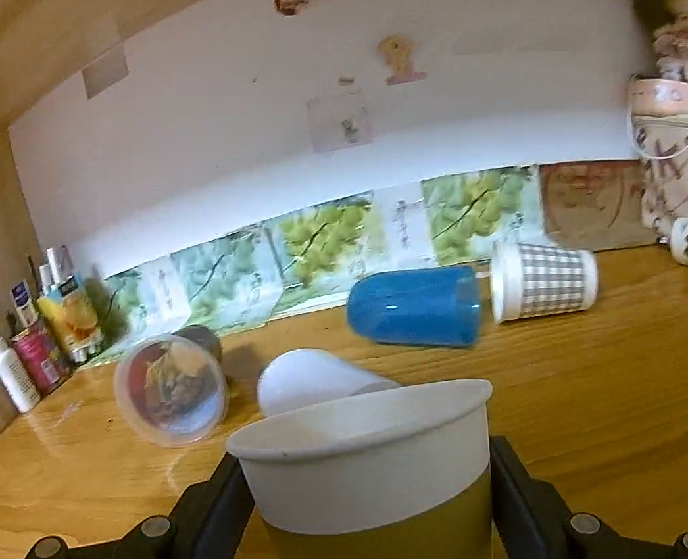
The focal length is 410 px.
Does this frame include the table?
Answer:
yes
How far is the spot at (85, 239) from where the picture was taken?
Answer:
0.555 m
What's the range from the camera to the paper cup at (373, 525)?
Answer:
0.067 m
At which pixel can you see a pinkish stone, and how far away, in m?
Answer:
not in the image
